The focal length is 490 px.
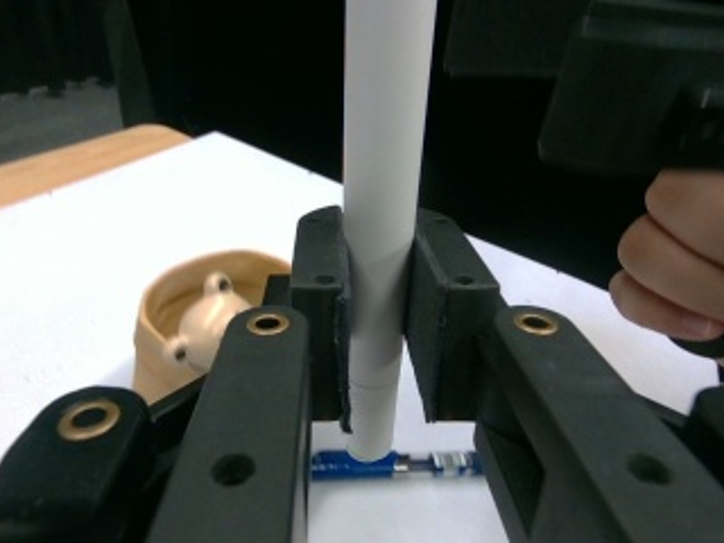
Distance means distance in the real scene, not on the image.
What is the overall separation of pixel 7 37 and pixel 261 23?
1562 mm

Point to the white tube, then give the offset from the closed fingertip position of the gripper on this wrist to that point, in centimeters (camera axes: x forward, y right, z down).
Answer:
(383,170), offset (-2.2, -0.1, -2.5)

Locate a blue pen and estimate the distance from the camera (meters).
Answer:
(399,464), 0.238 meters

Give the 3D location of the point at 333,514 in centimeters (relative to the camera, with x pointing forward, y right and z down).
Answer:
(22.0, -1.3, 11.0)

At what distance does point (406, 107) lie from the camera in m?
0.087

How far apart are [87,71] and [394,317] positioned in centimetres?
272.1

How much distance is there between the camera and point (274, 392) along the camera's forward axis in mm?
61

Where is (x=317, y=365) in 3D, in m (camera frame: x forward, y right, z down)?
(0.085, -0.008, 0.016)

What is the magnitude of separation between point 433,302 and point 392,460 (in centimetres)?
17.5

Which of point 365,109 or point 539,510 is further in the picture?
point 365,109

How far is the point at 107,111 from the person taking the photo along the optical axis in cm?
212.2

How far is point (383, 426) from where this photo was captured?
12.7 centimetres

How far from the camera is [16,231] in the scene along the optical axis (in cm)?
33.0

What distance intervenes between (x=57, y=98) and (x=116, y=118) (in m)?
0.331

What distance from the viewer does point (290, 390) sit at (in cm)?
6.1

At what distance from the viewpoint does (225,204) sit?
416mm

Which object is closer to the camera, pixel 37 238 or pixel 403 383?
pixel 403 383

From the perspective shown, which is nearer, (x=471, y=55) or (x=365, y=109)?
(x=365, y=109)

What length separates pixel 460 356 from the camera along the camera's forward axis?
3.40 inches
